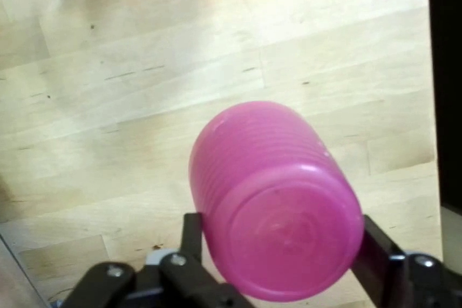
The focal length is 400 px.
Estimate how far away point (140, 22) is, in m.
0.232
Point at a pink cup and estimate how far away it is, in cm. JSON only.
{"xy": [276, 205], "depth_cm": 13.8}
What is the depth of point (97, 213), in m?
0.270
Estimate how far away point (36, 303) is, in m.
0.238
